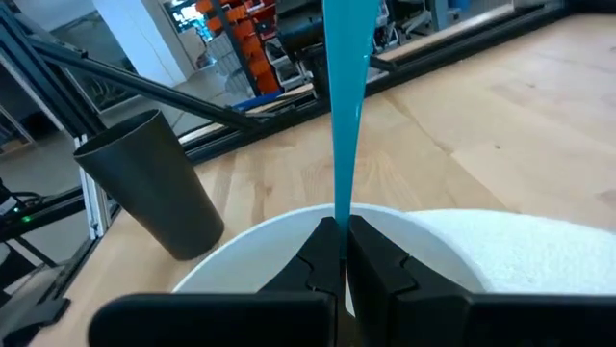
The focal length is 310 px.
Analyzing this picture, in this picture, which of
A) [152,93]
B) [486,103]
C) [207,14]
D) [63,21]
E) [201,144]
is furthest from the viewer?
[63,21]

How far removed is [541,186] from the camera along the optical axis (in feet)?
0.716

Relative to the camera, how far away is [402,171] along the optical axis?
0.291 metres

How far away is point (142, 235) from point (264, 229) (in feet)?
0.863

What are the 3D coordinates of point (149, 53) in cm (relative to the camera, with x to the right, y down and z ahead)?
(-228.7, -175.2, 444.7)

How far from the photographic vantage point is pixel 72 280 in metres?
0.343

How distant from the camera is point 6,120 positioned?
3969 mm

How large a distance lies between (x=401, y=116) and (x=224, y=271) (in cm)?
29.3

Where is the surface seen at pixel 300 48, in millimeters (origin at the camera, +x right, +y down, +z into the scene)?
(-11, -176, 432)

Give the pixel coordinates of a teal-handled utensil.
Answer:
[344,87]

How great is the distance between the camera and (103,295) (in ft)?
0.985

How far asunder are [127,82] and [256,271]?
14.79 inches

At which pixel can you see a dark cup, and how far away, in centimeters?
(153, 193), 25.5 centimeters

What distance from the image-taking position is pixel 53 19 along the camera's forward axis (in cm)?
403.5

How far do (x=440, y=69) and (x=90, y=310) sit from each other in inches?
20.22

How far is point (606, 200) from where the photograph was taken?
0.631 feet

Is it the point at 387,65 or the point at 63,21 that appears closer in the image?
the point at 387,65

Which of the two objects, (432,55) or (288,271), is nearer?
(288,271)

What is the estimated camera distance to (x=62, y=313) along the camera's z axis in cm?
29.9
